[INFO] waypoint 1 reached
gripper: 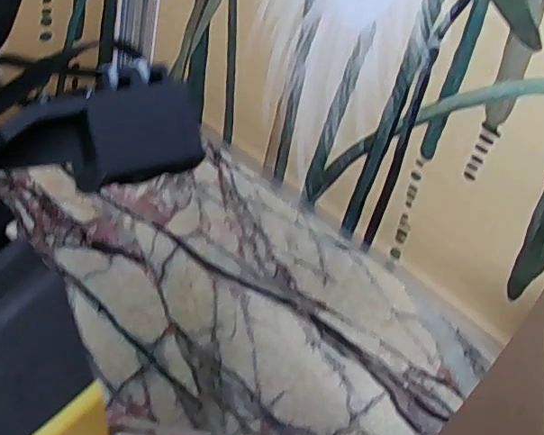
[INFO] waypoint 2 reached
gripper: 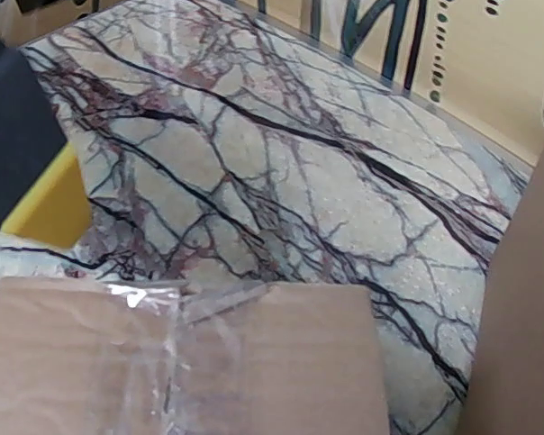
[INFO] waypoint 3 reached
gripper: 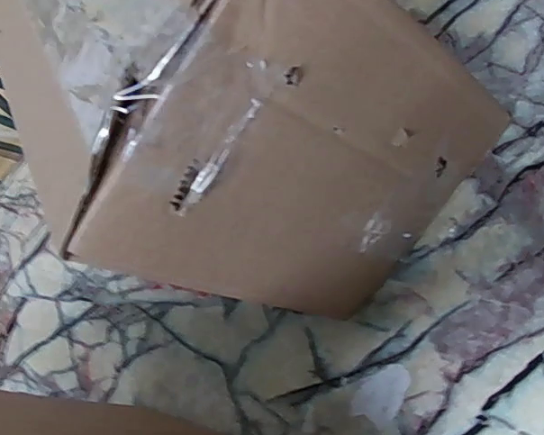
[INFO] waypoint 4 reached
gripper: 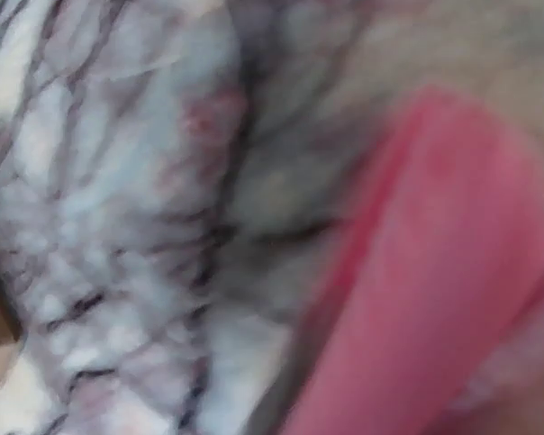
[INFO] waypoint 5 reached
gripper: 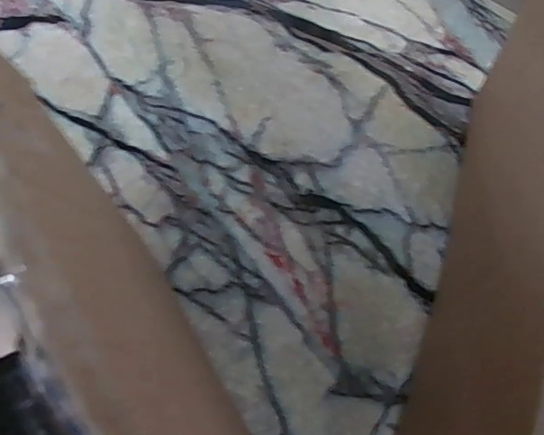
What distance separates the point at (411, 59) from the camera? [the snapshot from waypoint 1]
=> That's 499 mm.
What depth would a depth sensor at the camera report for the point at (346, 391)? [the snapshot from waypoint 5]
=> About 305 mm.
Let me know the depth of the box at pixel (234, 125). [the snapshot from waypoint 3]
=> 189 mm or so.
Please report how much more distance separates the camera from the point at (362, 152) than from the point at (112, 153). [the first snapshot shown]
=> Just about 371 mm.
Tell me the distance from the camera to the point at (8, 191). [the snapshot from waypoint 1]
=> Depth: 518 mm.
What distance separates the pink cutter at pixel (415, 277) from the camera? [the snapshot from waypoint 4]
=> Its depth is about 80 mm.
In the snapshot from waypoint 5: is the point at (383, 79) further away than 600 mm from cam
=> no
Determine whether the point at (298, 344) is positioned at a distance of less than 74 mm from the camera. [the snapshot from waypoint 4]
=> no
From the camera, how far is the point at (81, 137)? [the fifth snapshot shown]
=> It's 351 mm away.
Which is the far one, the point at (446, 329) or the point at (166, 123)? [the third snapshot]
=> The point at (446, 329), by depth.
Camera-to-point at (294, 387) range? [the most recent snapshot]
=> Close to 305 mm.
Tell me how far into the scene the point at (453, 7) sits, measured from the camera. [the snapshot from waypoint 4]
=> 73 mm, roughly.
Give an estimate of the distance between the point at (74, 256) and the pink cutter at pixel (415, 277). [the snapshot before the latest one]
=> roughly 93 mm
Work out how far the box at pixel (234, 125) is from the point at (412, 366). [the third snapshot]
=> Around 151 mm.
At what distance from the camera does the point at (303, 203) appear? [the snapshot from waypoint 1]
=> Somewhere near 614 mm.
